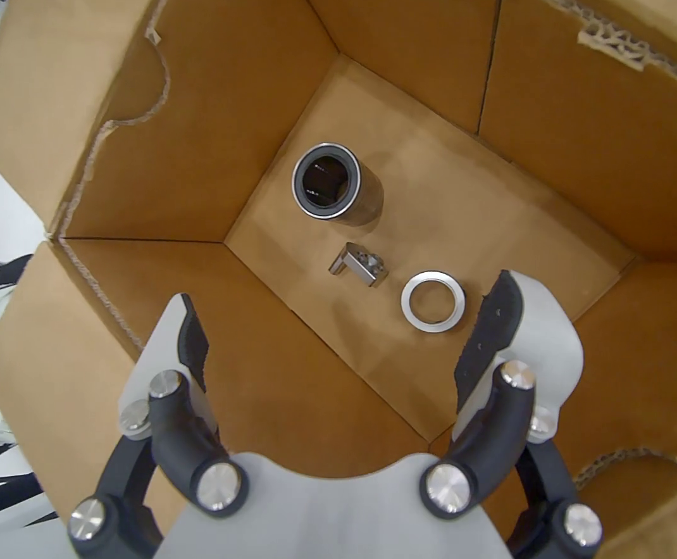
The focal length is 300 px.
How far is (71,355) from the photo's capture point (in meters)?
0.18

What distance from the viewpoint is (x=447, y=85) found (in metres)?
0.19

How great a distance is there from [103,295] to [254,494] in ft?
0.57

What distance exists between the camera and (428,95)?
0.22 m

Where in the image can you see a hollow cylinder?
[335,187]

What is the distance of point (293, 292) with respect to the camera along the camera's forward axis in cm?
30.2

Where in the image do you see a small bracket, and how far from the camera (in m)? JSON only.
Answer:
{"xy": [359, 265], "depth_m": 0.253}

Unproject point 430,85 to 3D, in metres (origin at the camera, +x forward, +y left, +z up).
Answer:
(0.207, -0.064, 0.138)

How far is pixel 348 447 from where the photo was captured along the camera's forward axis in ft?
0.67

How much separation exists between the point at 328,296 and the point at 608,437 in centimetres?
22.0

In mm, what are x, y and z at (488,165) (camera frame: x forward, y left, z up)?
(229, -116, 89)

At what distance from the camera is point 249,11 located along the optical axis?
0.19 meters

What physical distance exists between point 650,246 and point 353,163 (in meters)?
0.20

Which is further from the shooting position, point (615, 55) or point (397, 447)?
point (397, 447)

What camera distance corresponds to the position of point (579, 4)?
8.3cm

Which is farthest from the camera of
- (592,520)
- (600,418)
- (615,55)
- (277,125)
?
(277,125)

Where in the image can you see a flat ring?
[407, 302]

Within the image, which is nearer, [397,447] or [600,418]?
[600,418]

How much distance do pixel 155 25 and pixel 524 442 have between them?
24.5 centimetres

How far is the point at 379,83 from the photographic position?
0.26 metres
